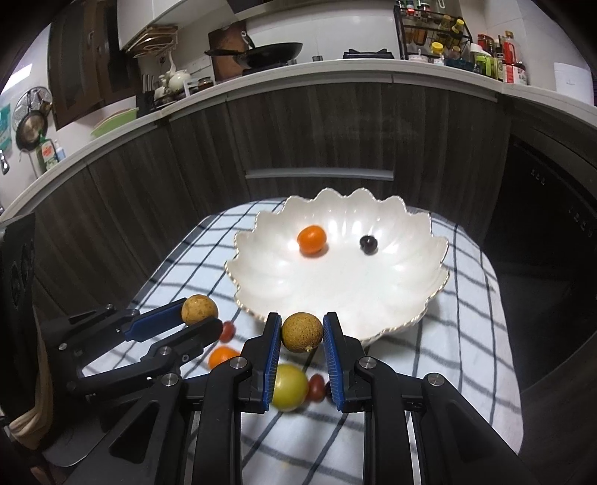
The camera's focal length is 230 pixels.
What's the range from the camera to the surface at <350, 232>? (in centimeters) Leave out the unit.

37

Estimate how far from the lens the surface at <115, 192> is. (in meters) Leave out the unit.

0.65

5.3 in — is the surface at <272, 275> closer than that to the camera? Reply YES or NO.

NO.

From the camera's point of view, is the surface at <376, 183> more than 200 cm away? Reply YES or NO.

NO.

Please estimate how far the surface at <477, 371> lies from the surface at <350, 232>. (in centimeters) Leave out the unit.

28

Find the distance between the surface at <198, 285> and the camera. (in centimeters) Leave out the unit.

35

